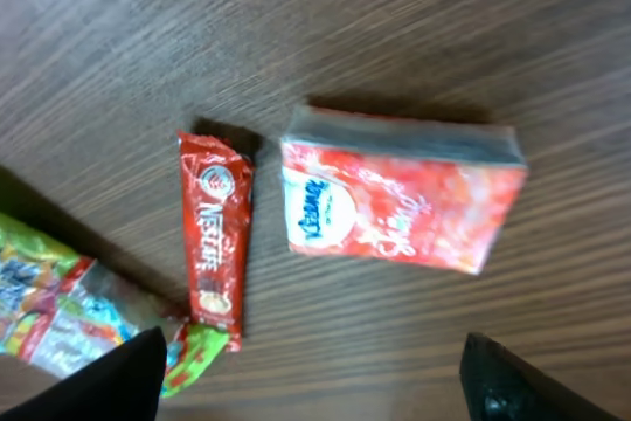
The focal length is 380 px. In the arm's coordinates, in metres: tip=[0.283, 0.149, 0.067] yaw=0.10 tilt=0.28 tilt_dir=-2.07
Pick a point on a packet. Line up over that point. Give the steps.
Packet: at (401, 186)
Going straight down, the gripper lands at: (336, 220)
Error right in the image: about 0.020 m
Error up in the image: about 0.017 m
Image right, in the arm's axes = (cos(yaw), sin(yaw)) = (cos(0.10), sin(0.10)) = (0.995, 0.100)
Image up, in the arm's axes = (-sin(yaw), cos(yaw)) = (-0.100, 0.995)
Move = error right * image right + error up * image up = 0.020 * (0.995, 0.100) + 0.017 * (-0.100, 0.995) = (0.018, 0.019) m
Goal = tip + move = (0.283, 0.149) + (0.018, 0.019) = (0.301, 0.168) m
Length of the move = sqrt(0.018^2 + 0.019^2) = 0.026 m
Lined up before moving (within 0.02 m)? 0.026 >= 0.02, so no
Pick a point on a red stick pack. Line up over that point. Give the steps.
Red stick pack: at (216, 170)
Going straight down, the gripper lands at: (336, 220)
Error right in the image: about -0.051 m
Error up in the image: about 0.004 m
Image right, in the arm's axes = (cos(yaw), sin(yaw)) = (cos(0.10), sin(0.10)) = (0.995, 0.100)
Image up, in the arm's axes = (-sin(yaw), cos(yaw)) = (-0.100, 0.995)
Move = error right * image right + error up * image up = -0.051 * (0.995, 0.100) + 0.004 * (-0.100, 0.995) = (-0.051, -0.001) m
Goal = tip + move = (0.283, 0.149) + (-0.051, -0.001) = (0.232, 0.148) m
Length of the move = sqrt((-0.051)^2 + (-0.001)^2) = 0.051 m
Lined up before moving (within 0.02 m)? 0.051 >= 0.02, so no
